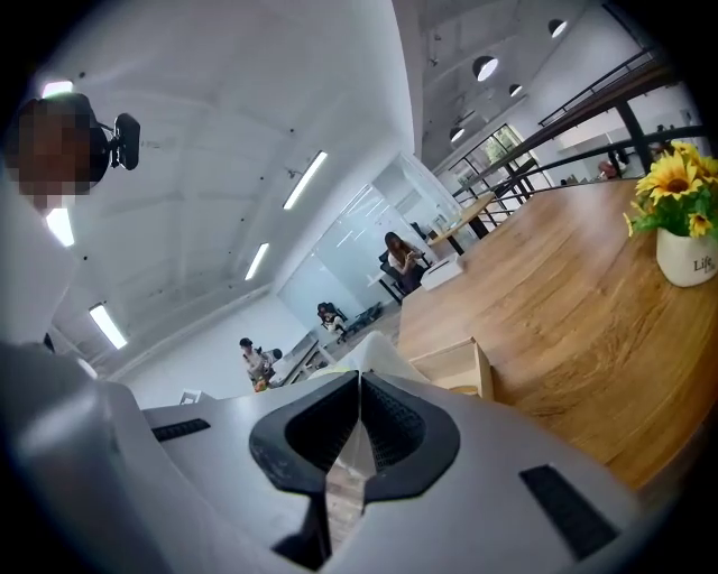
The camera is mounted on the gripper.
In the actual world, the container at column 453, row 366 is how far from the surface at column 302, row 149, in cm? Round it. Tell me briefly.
Looks like 383 centimetres.
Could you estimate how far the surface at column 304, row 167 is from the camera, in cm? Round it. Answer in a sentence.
It's about 300 centimetres away.
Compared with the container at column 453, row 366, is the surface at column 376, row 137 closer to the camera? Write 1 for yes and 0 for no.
0
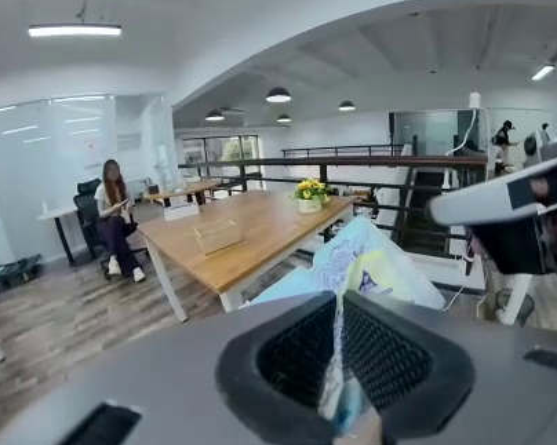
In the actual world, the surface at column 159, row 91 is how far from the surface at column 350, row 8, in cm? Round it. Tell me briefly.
Looks like 356 centimetres.
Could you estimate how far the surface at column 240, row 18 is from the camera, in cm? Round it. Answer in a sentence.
It's about 181 centimetres away.
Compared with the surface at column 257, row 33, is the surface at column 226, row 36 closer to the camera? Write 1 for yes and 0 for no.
0
